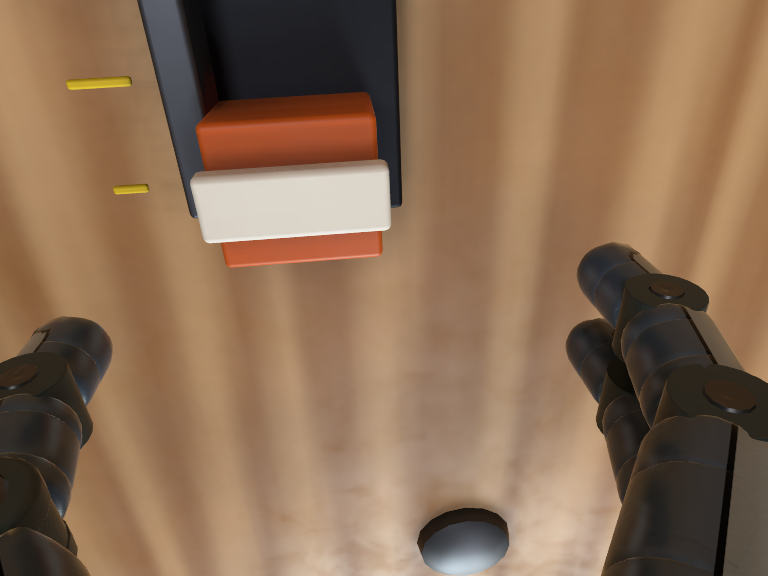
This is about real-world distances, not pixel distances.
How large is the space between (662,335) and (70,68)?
206mm

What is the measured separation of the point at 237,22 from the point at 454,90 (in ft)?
0.270

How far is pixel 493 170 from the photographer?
220 mm

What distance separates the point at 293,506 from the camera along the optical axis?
0.315m

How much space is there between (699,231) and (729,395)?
0.202 metres

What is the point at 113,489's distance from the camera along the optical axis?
297 mm

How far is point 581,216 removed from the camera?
0.767ft

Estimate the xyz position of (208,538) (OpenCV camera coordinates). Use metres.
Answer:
(-0.107, 0.153, 0.324)

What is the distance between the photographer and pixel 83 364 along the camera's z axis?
10.3cm

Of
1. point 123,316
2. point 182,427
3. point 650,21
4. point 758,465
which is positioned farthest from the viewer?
point 182,427

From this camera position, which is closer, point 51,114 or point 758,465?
point 758,465

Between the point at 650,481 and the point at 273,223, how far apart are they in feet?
0.385

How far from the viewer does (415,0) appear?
0.612 ft

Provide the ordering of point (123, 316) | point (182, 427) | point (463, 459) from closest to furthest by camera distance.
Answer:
point (123, 316) < point (182, 427) < point (463, 459)

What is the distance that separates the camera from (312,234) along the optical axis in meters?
0.155

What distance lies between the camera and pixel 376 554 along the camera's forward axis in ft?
1.131

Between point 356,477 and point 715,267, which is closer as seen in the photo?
point 715,267

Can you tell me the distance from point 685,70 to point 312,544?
321 mm

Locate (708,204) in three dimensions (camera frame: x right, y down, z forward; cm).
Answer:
(14.4, -3.7, 23.5)

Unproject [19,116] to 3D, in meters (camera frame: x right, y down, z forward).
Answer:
(-0.134, -0.063, 0.196)

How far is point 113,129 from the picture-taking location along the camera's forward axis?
0.200 m

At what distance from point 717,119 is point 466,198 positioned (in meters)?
0.106
